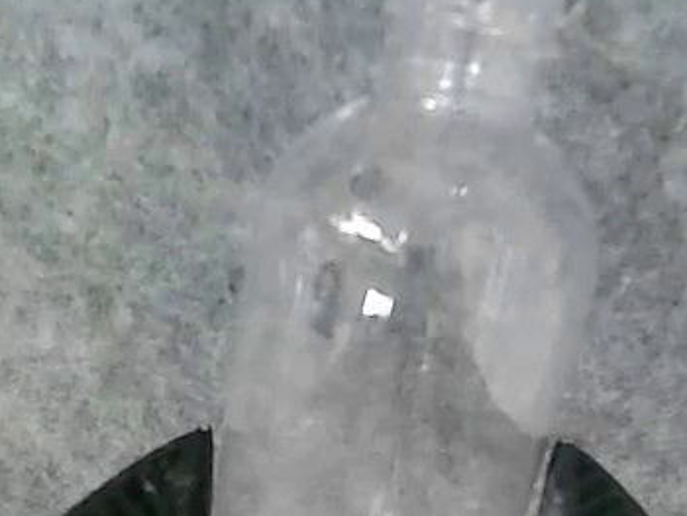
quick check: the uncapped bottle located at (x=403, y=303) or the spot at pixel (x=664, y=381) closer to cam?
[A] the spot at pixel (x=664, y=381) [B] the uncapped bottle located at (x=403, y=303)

[B] the uncapped bottle located at (x=403, y=303)

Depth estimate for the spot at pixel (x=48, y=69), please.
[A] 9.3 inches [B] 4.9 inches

[B] 4.9 inches

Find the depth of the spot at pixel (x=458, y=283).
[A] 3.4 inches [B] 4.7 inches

[B] 4.7 inches

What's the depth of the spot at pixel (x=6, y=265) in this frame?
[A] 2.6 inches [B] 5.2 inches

[B] 5.2 inches

